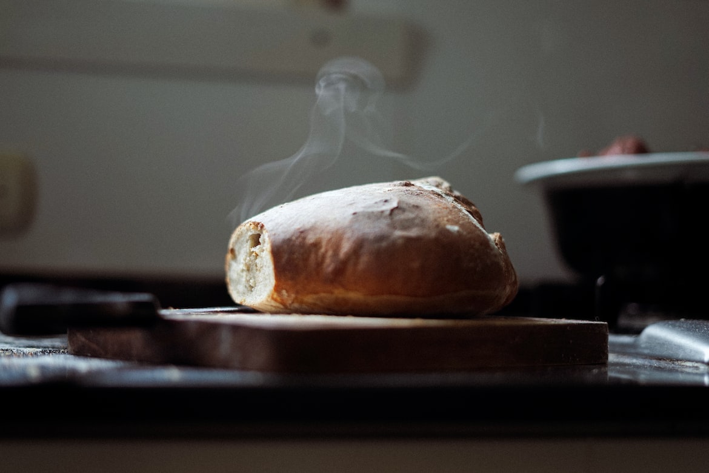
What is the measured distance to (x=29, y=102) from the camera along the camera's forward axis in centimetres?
154

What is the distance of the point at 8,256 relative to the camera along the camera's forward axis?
1.49m

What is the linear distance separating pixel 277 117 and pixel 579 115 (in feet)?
2.35

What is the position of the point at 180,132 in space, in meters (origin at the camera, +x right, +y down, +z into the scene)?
(-0.39, -0.24, 1.58)

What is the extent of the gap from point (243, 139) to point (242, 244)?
879mm

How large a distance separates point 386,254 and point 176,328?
19 centimetres

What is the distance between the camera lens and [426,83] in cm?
162

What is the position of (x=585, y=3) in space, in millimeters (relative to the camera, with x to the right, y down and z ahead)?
(549, -555, 1656)

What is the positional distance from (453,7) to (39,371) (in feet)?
4.55

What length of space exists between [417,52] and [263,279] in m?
1.05

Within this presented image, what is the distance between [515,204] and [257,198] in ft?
2.08

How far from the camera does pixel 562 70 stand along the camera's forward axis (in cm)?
166

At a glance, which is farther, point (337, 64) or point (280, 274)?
point (337, 64)

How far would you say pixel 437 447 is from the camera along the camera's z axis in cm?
44

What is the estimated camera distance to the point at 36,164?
5.03 ft

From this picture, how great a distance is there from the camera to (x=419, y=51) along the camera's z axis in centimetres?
162

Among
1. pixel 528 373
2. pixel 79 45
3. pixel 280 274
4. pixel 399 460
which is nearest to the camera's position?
pixel 399 460

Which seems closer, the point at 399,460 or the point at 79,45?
the point at 399,460

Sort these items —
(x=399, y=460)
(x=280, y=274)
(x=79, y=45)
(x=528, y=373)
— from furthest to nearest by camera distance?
(x=79, y=45), (x=280, y=274), (x=528, y=373), (x=399, y=460)

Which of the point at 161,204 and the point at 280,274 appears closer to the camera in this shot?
the point at 280,274

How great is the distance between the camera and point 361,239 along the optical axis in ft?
2.03

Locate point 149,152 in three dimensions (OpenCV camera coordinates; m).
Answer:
(-0.46, -0.19, 1.57)

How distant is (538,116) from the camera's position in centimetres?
165
